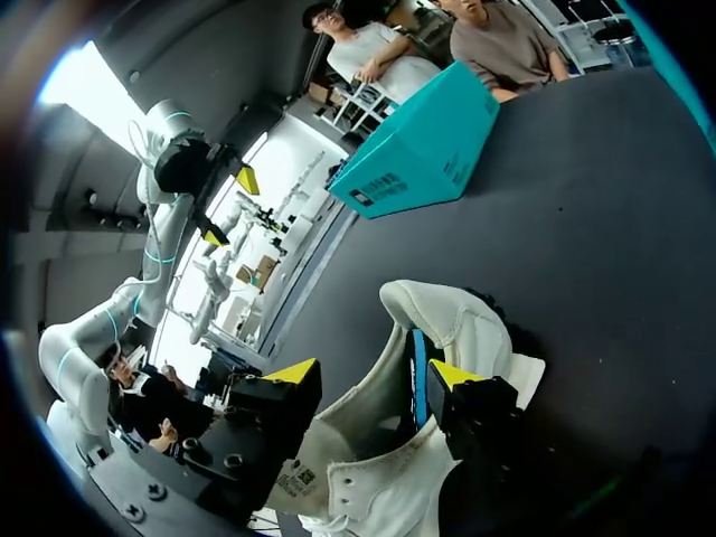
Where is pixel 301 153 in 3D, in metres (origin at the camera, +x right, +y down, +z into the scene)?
(-1.539, -2.517, 4.232)

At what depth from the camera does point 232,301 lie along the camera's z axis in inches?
159.31

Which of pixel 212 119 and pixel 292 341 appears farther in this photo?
pixel 212 119

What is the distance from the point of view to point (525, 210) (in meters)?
0.215

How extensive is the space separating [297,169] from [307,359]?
15.259 ft

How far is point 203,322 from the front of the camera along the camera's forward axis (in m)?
1.415

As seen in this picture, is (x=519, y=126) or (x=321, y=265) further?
(x=321, y=265)

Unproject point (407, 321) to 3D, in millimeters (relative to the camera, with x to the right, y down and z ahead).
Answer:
(19, 28, 141)

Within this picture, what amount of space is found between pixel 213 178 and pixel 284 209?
3.858 m

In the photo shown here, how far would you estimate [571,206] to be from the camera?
0.164 metres

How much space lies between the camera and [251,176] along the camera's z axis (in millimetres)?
253

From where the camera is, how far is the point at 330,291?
1.933 ft

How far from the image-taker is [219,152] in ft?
0.799

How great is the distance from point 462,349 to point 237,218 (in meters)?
1.627

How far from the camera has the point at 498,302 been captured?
0.644ft

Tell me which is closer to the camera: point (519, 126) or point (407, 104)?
point (519, 126)

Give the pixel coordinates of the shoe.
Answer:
(449,323)

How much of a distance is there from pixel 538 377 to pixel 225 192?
16.917 ft

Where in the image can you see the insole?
(415, 368)
